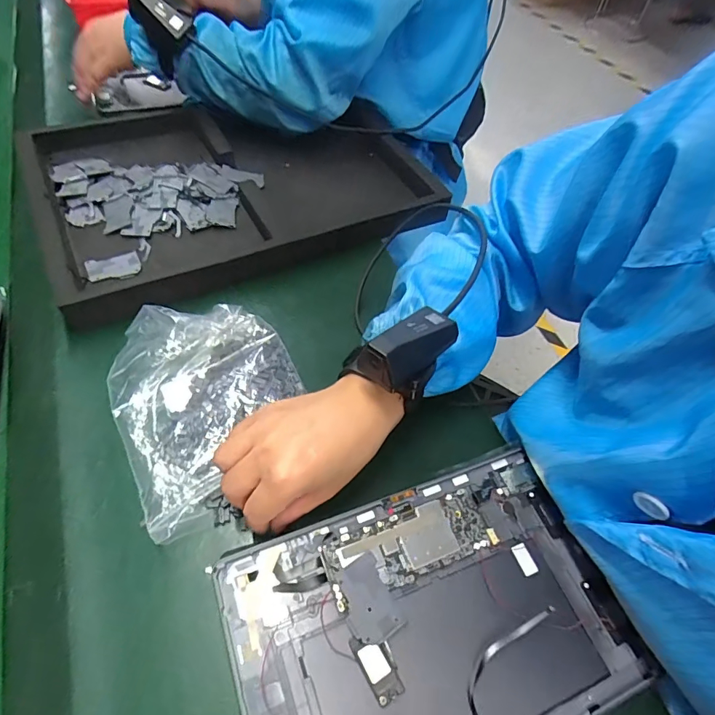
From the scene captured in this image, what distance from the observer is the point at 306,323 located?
445 millimetres

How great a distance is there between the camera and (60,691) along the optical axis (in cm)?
25.5

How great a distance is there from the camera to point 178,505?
32.1 centimetres

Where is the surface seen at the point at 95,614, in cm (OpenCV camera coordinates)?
(-17.0, 16.7, 27.7)

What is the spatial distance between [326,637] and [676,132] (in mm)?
343

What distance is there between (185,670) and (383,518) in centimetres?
15.7

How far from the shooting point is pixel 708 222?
0.224 meters

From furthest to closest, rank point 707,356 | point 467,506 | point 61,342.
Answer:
1. point 61,342
2. point 467,506
3. point 707,356

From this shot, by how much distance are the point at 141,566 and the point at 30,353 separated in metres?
0.226

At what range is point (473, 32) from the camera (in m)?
0.681

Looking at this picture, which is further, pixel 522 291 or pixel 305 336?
pixel 305 336

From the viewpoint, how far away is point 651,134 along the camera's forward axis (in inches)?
9.80

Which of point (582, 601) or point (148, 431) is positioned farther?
point (148, 431)

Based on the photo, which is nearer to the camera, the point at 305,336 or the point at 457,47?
the point at 305,336

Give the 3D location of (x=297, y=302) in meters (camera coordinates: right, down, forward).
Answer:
(-0.062, -0.056, 0.456)

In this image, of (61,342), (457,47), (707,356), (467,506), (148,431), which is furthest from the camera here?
(457,47)

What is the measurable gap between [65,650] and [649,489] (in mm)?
367

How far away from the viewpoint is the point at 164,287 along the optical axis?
0.421m

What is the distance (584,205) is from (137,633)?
40.7cm

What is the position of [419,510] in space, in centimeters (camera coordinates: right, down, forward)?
(4.6, 11.4, 32.0)

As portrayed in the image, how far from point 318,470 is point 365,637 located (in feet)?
0.354

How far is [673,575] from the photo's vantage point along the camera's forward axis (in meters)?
0.217

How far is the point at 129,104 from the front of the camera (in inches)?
24.01
